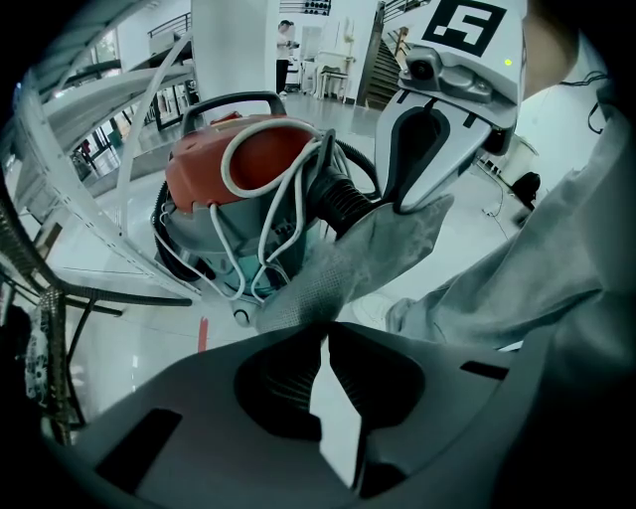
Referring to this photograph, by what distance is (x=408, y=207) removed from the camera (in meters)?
0.112

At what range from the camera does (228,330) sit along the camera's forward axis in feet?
1.216

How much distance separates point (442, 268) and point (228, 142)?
76.9 cm

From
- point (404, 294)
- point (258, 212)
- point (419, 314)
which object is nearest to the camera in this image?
point (258, 212)

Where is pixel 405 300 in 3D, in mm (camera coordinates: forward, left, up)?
(392, -253, -145)

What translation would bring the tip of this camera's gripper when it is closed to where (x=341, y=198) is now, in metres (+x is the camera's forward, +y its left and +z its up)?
(0.035, -0.014, 0.106)

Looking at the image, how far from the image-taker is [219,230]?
5.47 inches

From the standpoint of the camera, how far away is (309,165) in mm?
149

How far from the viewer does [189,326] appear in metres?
0.354

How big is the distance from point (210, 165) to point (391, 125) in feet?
0.554

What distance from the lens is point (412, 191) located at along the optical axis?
0.105 m

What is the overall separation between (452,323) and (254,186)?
0.395 metres

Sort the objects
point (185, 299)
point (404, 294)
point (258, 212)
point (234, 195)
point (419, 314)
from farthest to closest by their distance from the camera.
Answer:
1. point (404, 294)
2. point (185, 299)
3. point (419, 314)
4. point (258, 212)
5. point (234, 195)

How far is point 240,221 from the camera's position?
0.156m

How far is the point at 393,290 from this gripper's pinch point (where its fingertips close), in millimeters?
453

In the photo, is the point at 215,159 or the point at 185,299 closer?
the point at 215,159

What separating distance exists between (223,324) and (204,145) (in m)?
0.459

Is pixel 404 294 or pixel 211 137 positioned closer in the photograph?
pixel 211 137

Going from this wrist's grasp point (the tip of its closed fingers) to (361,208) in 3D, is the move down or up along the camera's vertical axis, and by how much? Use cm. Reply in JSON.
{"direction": "up", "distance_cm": 9.4}

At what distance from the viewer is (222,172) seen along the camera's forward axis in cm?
10.2

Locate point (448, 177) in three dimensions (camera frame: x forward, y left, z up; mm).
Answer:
(86, -98, 56)

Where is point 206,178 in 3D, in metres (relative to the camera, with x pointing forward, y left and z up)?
(0.112, 0.104, 0.067)

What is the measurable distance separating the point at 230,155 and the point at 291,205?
86mm

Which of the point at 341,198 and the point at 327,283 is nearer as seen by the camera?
the point at 327,283

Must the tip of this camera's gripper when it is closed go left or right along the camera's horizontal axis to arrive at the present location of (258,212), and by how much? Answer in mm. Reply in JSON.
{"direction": "left", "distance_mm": 75}

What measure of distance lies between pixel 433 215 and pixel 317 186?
0.401 ft

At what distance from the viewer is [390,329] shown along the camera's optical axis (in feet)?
1.181
